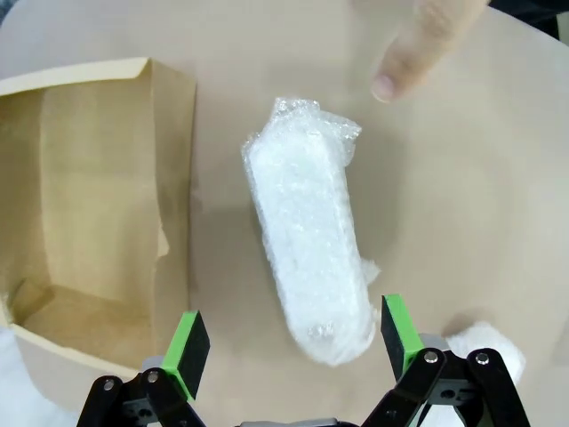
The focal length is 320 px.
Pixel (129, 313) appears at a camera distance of 30 cm.
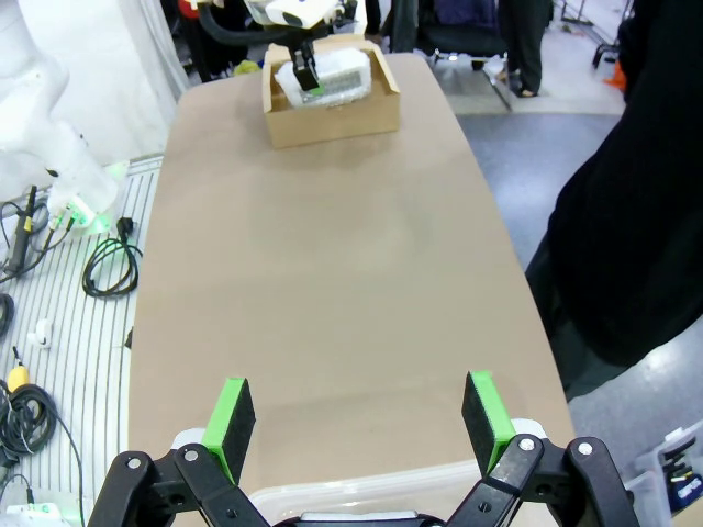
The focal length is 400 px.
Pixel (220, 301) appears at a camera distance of 57 cm.
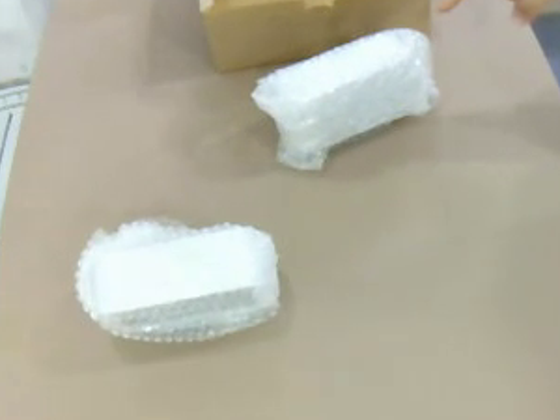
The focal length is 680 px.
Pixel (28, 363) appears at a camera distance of 57 cm.
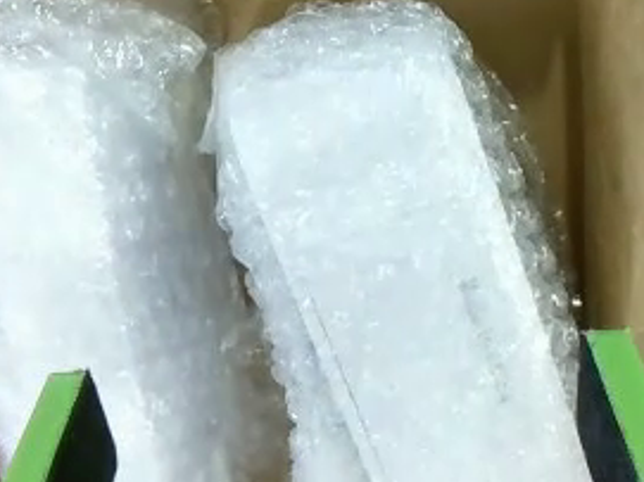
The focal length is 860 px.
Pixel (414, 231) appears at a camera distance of 17 cm.
